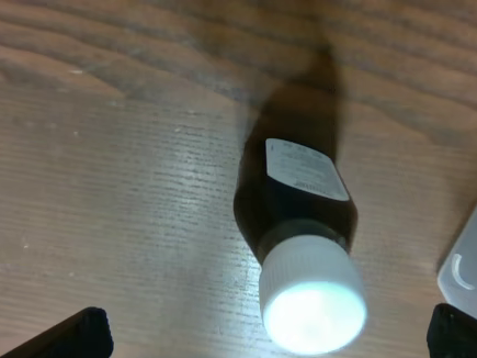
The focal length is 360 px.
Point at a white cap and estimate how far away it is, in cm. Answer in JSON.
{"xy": [313, 295], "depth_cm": 9.3}
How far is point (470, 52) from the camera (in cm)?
17.0
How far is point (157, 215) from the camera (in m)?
0.21
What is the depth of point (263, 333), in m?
0.25
